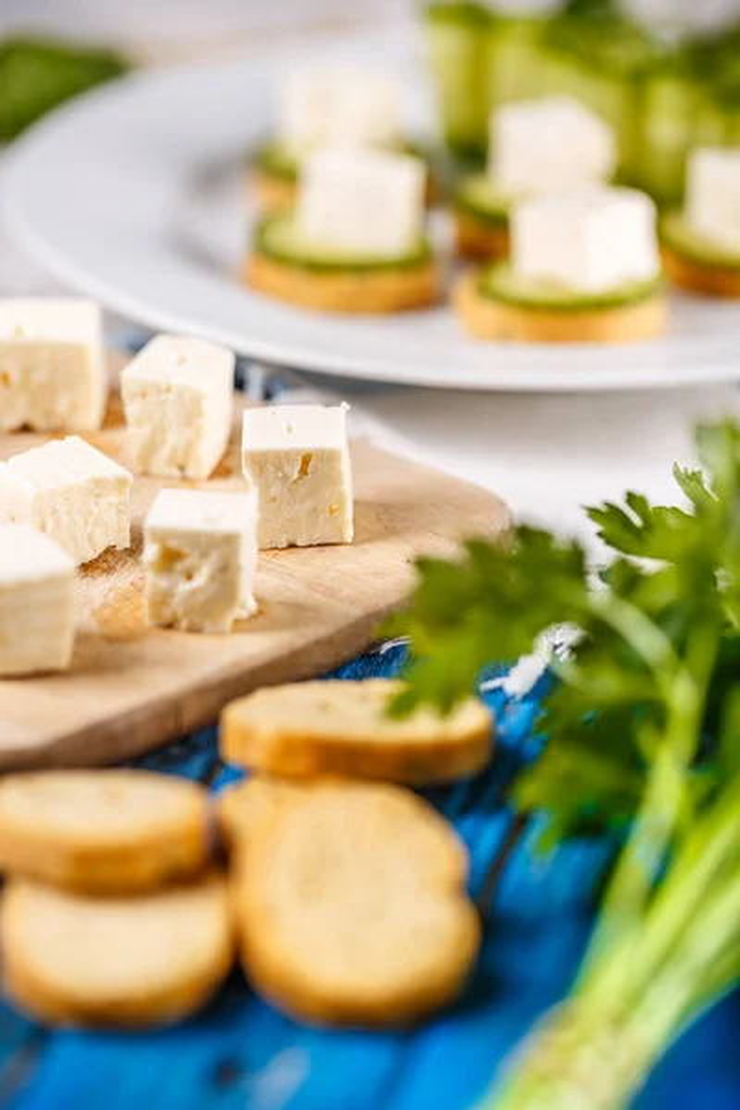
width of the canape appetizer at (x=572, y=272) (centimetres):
4
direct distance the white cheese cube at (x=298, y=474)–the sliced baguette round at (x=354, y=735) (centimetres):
7
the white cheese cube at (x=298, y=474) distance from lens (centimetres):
45
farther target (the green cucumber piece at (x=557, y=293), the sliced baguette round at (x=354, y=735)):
green cucumber piece
